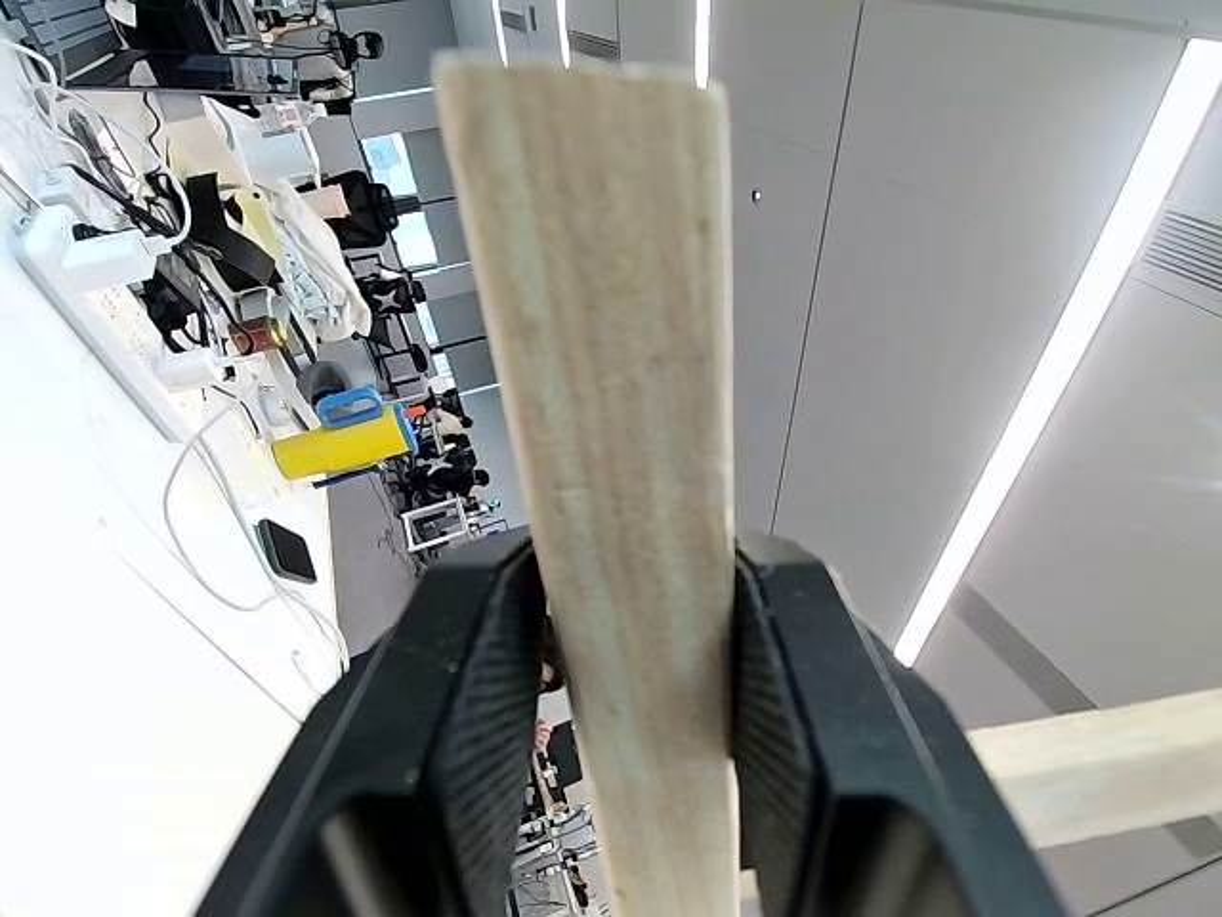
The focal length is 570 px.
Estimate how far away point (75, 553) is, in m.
0.41
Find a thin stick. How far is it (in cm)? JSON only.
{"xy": [587, 170], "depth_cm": 5.9}
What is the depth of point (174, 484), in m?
0.59
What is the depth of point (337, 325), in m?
1.52
